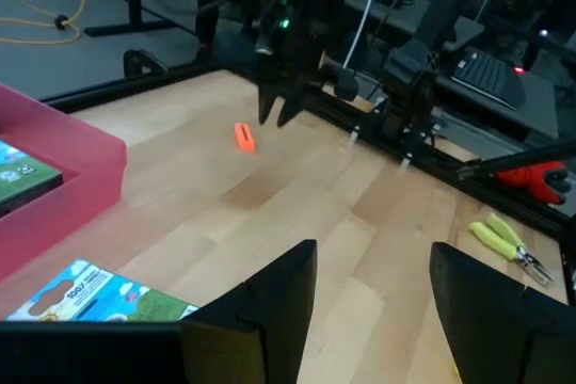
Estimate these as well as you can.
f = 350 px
Would the fingers be to the left of the small box seen at (28, 177) in this picture?
(A) Yes (B) No
B

so is the pink tray seen at (58, 139) more than 8 in from the fingertips in a straight line or what?
(A) Yes (B) No
A

fingertips short of the small box seen at (28, 177) after moving the gripper 3.8 in forward?
(A) Yes (B) No
A

